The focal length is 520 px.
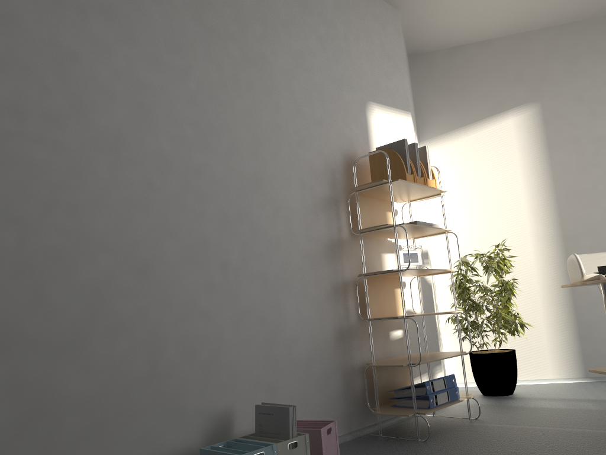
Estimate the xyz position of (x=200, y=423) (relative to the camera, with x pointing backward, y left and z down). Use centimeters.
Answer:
(-220, 43, 82)

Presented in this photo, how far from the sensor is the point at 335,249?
305 cm

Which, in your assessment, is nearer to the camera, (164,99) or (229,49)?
(164,99)

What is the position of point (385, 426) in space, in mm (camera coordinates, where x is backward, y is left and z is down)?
(-3059, -481, 1161)

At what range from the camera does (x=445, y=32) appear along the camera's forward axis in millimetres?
4547

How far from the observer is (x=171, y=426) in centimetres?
210

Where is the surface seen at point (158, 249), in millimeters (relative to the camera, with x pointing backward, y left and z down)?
(-2199, 606, 93)

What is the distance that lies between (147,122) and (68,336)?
941mm

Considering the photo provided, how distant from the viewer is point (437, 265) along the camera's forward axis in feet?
15.0

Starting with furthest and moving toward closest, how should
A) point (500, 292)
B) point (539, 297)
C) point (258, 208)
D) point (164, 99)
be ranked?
1. point (539, 297)
2. point (500, 292)
3. point (258, 208)
4. point (164, 99)

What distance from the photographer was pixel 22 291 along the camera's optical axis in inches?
70.4

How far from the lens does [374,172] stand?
10.5ft

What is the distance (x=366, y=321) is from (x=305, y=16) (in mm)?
1900

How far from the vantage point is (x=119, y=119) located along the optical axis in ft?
7.14

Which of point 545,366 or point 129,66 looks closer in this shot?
point 129,66

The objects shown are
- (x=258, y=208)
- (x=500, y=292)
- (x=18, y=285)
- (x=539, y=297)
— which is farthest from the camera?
(x=539, y=297)

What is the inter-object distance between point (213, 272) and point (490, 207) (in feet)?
9.68

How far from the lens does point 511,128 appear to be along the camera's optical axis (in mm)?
4553

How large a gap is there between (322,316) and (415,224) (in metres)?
0.73

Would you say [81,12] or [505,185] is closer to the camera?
[81,12]

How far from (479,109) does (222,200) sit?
3045 mm

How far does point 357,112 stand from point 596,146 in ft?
7.34

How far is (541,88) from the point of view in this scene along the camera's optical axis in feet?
14.9
